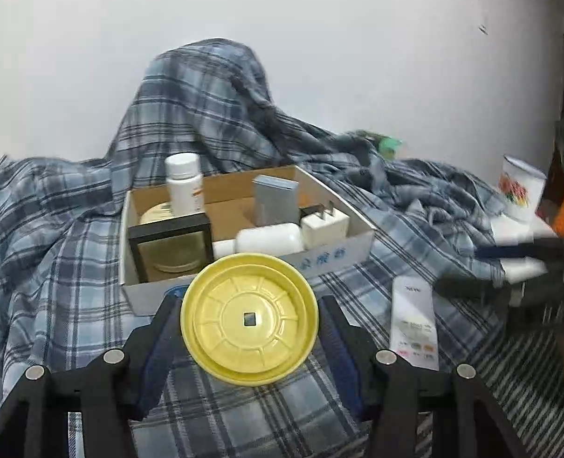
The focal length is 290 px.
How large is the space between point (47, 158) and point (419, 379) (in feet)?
1.558

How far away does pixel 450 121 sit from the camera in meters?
0.873

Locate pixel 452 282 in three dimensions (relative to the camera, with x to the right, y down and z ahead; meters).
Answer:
(0.106, 0.033, 0.153)

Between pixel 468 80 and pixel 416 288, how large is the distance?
3.404 feet

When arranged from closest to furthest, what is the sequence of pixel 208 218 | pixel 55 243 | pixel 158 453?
pixel 158 453 → pixel 208 218 → pixel 55 243

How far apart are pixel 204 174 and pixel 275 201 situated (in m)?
0.140

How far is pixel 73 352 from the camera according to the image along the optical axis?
0.171 m

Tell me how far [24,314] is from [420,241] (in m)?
0.426

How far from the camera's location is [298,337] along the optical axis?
0.367ft

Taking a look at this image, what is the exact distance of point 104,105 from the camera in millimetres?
400

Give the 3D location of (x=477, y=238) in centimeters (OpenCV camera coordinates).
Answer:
(27.4, 1.4, 33.3)

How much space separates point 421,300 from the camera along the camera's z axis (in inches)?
9.14

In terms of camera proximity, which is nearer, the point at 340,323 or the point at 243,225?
the point at 340,323

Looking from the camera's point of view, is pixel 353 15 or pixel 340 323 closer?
pixel 340 323

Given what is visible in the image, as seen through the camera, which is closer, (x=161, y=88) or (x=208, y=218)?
(x=208, y=218)

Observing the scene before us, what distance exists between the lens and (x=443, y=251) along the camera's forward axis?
0.302 m

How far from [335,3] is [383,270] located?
0.583 m

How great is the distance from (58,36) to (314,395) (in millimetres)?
603

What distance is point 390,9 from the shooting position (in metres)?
0.550

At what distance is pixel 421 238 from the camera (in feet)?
1.055

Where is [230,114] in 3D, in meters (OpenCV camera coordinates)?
(-0.068, -0.158, 0.369)

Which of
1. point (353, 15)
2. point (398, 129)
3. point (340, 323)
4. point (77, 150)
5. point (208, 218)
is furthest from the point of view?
point (398, 129)

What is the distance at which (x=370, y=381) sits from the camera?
7.1cm
